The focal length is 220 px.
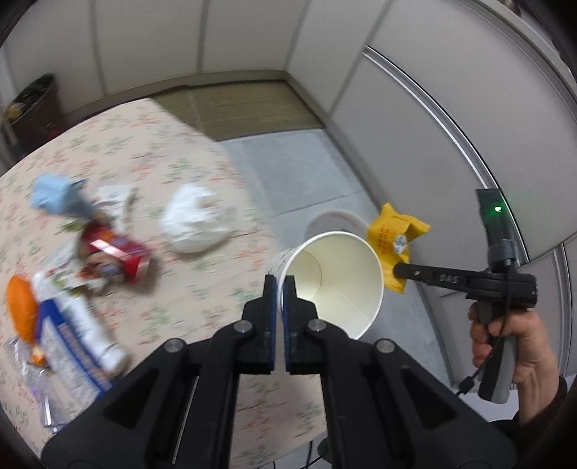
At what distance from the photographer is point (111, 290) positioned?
0.665ft

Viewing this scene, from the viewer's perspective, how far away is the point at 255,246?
27.4 cm

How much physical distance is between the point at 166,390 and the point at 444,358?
0.892 metres

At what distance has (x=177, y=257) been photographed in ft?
0.801

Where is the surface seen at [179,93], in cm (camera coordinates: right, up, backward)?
(-41.5, 55.5, -73.7)

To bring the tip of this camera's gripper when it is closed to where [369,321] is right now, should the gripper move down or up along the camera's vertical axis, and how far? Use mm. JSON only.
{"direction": "down", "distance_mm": 24}

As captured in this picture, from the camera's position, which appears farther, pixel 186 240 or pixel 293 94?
pixel 293 94

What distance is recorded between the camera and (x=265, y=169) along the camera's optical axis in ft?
2.176

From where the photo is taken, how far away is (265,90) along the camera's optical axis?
86.3 centimetres

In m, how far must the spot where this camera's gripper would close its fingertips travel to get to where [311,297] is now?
0.054

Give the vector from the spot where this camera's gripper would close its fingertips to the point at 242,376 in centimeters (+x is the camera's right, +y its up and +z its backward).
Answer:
(-4.0, -13.1, -7.3)

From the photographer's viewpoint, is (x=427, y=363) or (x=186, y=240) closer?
(x=186, y=240)

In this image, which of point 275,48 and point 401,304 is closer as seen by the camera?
point 401,304

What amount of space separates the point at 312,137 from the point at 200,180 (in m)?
0.608

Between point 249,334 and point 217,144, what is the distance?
0.327 meters

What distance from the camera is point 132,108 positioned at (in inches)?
13.02

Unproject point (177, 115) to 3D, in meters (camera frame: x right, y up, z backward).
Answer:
(-0.372, 0.411, -0.680)

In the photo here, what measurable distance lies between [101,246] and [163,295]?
0.091 meters

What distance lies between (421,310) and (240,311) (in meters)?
0.647

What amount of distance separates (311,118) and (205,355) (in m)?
0.935

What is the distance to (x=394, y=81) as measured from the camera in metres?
0.446

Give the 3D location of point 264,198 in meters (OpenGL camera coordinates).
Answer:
(-0.041, 0.081, -0.617)

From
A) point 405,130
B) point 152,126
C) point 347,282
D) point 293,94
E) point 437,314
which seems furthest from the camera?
point 293,94

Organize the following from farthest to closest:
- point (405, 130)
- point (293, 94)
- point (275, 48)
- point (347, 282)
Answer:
point (293, 94), point (275, 48), point (405, 130), point (347, 282)

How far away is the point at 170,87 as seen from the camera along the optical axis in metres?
0.699

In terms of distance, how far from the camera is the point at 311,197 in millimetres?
659

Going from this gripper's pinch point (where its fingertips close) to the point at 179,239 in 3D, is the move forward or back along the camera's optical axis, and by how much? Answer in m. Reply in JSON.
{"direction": "forward", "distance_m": 0.087}
